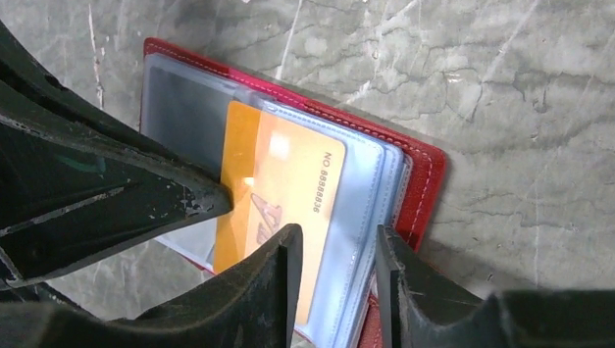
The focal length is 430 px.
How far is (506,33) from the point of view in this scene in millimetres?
117

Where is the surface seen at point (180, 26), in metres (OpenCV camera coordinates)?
(-0.057, -0.067, 0.202)

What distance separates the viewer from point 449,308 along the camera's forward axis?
2.85 inches

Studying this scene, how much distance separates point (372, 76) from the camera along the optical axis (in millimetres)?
147

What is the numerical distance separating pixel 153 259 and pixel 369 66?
18.5 cm

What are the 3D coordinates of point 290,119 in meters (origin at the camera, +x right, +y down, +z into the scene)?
(-0.006, -0.021, 0.164)

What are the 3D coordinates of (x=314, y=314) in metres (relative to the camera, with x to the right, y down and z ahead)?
(0.003, 0.058, 0.176)

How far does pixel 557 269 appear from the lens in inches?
4.77

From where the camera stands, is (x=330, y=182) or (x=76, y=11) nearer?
(x=330, y=182)

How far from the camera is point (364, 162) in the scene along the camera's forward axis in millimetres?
148

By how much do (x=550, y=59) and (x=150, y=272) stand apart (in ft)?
0.800

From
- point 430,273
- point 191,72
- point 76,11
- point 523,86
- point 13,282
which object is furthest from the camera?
point 76,11

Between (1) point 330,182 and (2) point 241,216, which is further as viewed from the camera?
(2) point 241,216

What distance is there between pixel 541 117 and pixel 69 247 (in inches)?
6.87

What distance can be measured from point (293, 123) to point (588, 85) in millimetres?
99

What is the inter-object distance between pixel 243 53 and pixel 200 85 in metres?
0.027

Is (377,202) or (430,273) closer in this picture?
(430,273)

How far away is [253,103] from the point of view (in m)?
0.176

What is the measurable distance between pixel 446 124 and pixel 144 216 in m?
0.123

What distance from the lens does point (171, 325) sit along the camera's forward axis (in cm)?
6.7

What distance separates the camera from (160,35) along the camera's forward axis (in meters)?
0.213

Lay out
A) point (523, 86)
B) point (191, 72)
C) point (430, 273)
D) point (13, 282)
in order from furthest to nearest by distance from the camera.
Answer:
point (191, 72), point (13, 282), point (523, 86), point (430, 273)

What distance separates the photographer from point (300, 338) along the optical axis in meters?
0.199
